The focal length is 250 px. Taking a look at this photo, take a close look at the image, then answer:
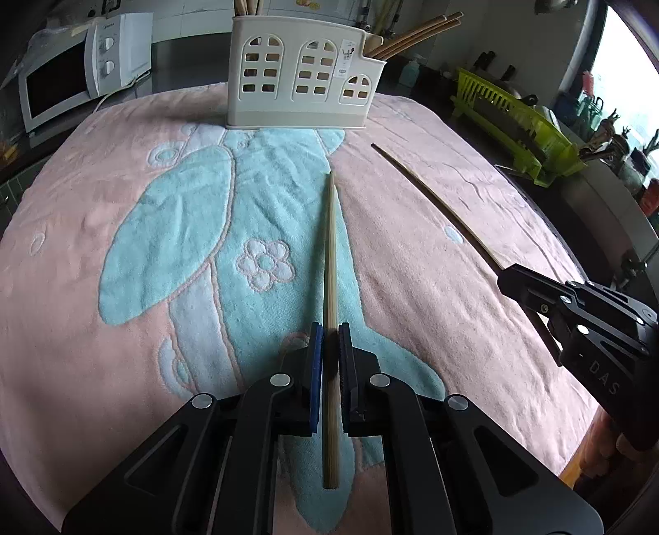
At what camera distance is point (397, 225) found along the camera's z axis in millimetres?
208

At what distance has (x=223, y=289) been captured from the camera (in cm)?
14.2

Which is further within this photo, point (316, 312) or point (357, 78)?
point (357, 78)

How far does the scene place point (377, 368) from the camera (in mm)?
87

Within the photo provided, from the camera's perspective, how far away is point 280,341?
132 mm

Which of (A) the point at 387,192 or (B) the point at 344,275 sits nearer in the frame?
(B) the point at 344,275

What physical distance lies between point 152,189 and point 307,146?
0.17 meters

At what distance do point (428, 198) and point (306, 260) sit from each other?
0.16m

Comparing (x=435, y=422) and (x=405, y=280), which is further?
(x=405, y=280)

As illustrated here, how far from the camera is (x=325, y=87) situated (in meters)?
0.25

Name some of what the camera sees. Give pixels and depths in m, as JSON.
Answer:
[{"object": "cream utensil holder", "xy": [304, 78], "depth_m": 0.232}, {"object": "pale wooden chopstick", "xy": [330, 255], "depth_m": 0.163}]

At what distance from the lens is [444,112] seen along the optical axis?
66.1 cm

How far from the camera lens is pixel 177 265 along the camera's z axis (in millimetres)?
141

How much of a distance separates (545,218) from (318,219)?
1.616 feet

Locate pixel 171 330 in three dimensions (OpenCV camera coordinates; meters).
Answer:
(-0.090, 0.036, 0.118)

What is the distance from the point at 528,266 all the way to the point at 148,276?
1.159 ft

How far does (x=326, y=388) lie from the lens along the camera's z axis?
104 millimetres

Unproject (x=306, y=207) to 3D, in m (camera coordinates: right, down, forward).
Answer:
(-0.020, -0.046, 0.196)
